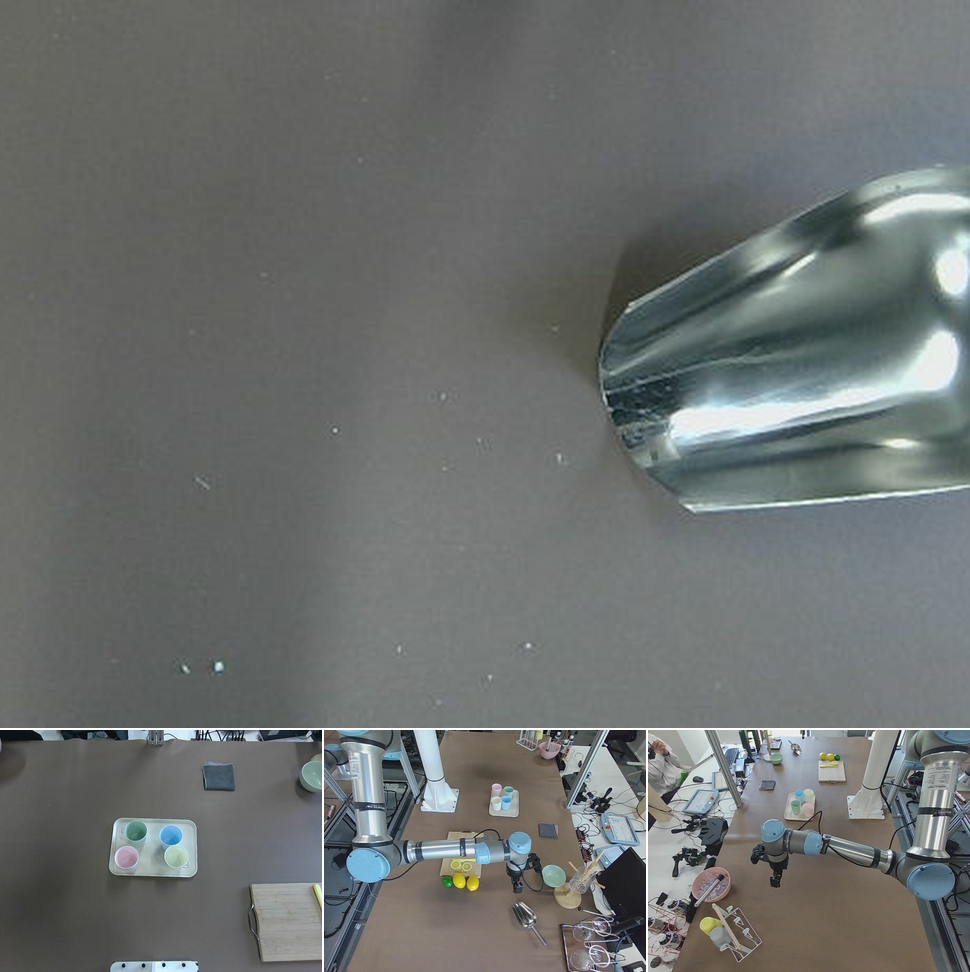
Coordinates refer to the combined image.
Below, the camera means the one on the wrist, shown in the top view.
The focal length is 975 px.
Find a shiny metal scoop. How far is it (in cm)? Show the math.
Pixel: (865, 342)
Edges: (842, 195), (882, 497)
Span in pixels = √((882 − 842)² + (497 − 195)²) = 305 px
Physical span ≈ 9.8 cm
Depth = focal length × physical span / span in pixels = 975 × 9.8 / 305 = 31.3 cm
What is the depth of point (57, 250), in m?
0.321
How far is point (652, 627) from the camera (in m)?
0.325
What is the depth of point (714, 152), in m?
0.326
